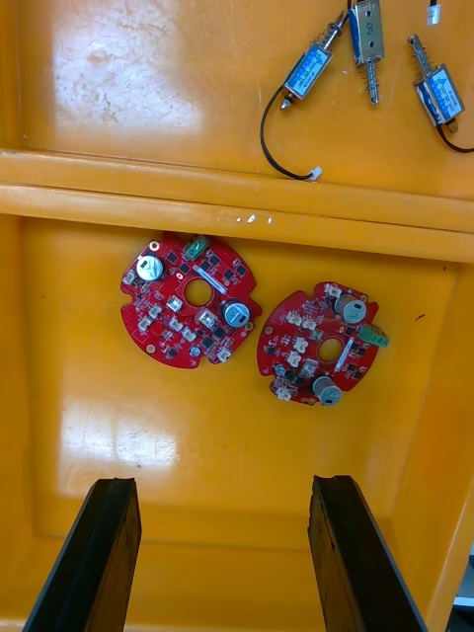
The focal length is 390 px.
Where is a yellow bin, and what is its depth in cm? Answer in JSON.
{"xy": [99, 132], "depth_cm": 24.1}
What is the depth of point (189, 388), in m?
0.290
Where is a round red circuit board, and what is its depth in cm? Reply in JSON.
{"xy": [160, 317], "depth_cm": 26.0}
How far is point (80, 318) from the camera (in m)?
0.273
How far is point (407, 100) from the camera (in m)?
0.239
